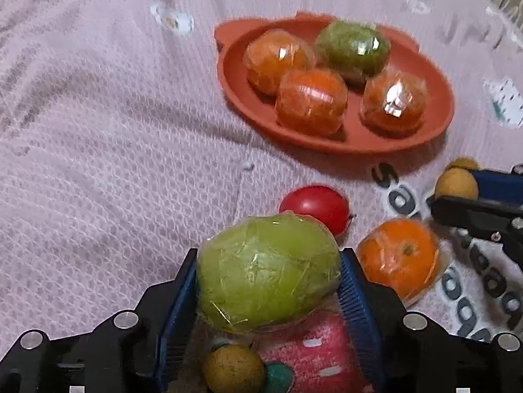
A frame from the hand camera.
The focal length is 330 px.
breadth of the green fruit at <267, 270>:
4.6 centimetres
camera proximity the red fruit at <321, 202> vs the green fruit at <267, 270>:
the green fruit
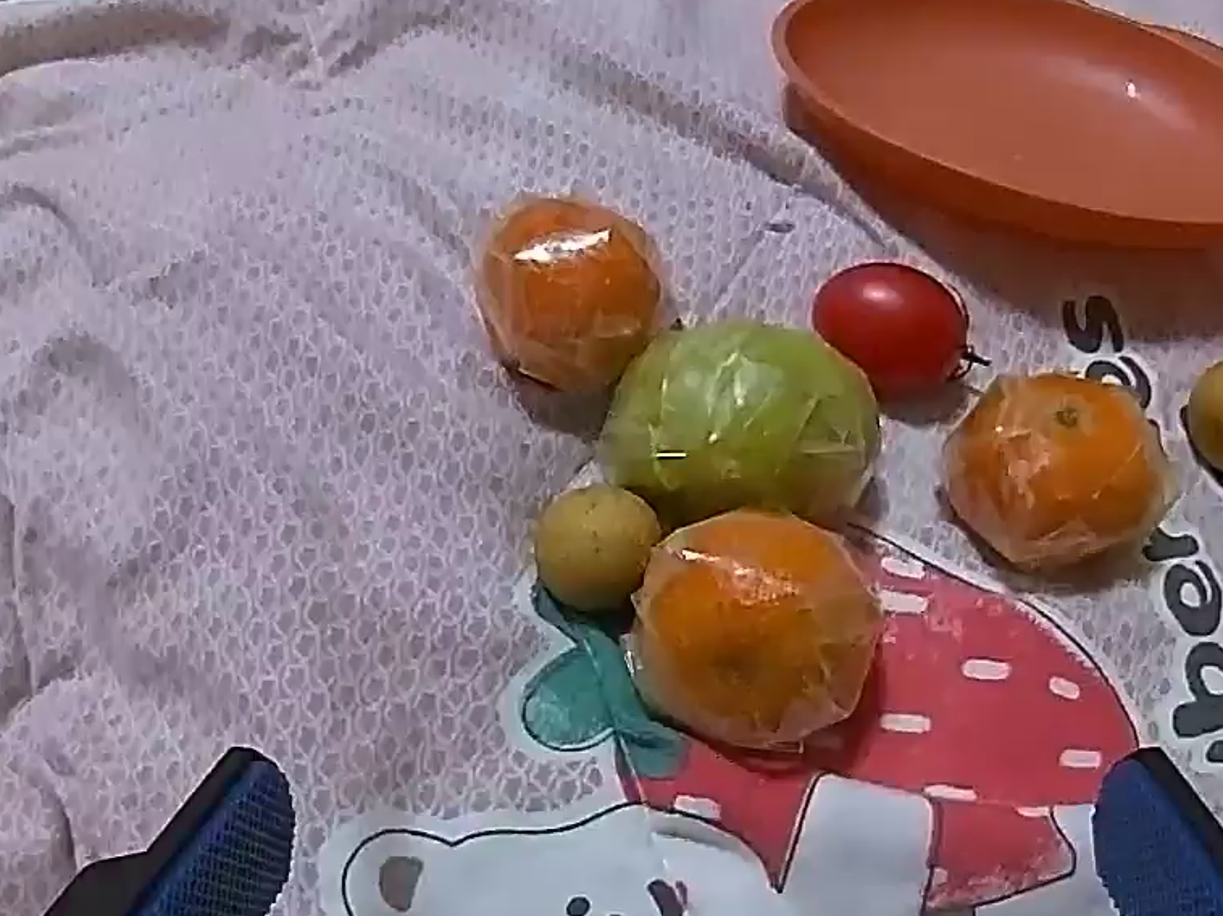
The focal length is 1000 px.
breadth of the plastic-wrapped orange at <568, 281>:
3.5 centimetres
